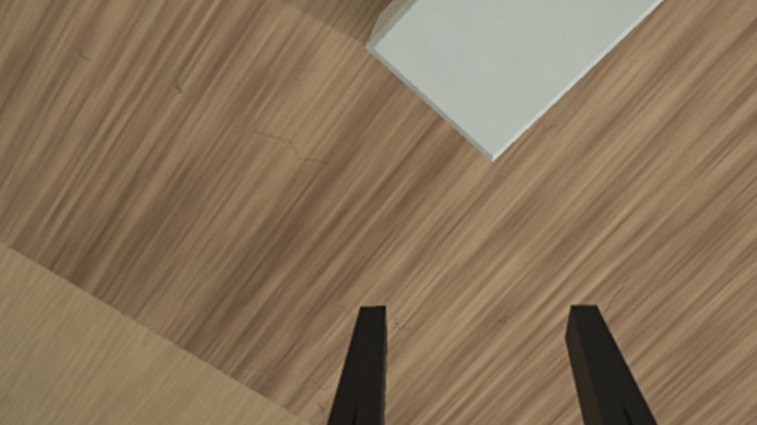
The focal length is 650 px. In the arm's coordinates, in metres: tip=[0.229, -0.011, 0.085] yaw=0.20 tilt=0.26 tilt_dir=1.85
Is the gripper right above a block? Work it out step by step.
Block: at (521, 0)
Where the gripper would land: (460, 174)
Gap right in the picture ≈ 0.008 m
Gap up in the picture ≈ 0.049 m
Picture right, in the arm's axes = (cos(yaw), sin(yaw)) = (cos(0.20), sin(0.20)) = (0.980, 0.199)
Picture up, in the arm's axes = (-sin(yaw), cos(yaw)) = (-0.199, 0.980)
Move = gap right · picture right + gap up · picture up = 0.008 · (0.980, 0.199) + 0.049 · (-0.199, 0.980) = (-0.002, 0.050) m
Target = tip + move = (0.229, -0.011) + (-0.002, 0.050) = (0.227, 0.039) m
Length of the move = √((-0.002)² + 0.050²) = 0.050 m
Lined up (within 0.02 m)? 0.050 ≥ 0.02, so no
